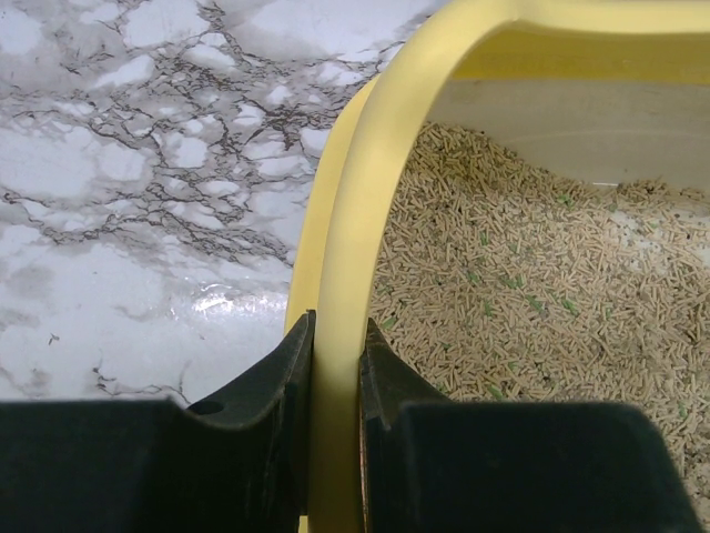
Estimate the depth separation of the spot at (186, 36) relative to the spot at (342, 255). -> Roughly 17.7 centimetres.
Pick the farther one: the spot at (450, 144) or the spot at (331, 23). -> That's the spot at (331, 23).
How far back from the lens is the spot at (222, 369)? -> Maybe 25.8 centimetres.
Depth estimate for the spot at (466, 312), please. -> I'd say 23.3 centimetres.
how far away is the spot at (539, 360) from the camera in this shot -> 23.1 centimetres from the camera.
